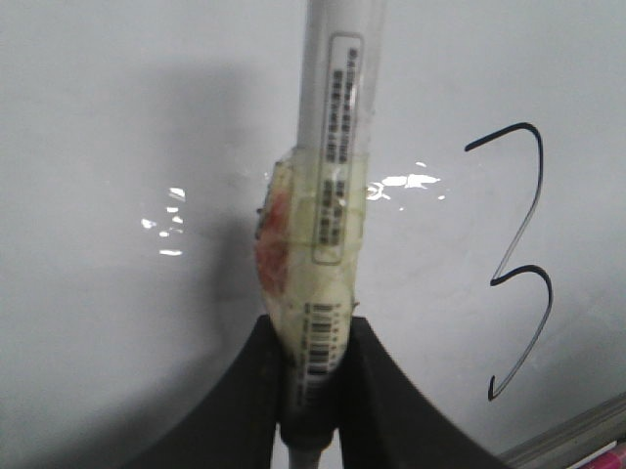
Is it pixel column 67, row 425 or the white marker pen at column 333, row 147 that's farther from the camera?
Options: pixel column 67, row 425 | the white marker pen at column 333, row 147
pixel column 67, row 425
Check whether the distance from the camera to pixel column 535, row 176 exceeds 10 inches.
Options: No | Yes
No
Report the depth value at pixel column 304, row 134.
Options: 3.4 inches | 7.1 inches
3.4 inches
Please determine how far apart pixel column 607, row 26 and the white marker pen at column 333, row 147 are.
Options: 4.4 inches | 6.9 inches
6.9 inches
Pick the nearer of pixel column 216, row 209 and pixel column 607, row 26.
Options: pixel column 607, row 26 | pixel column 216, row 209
pixel column 216, row 209
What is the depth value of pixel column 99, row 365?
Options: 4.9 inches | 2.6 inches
4.9 inches
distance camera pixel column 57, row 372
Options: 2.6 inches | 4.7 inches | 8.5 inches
4.7 inches
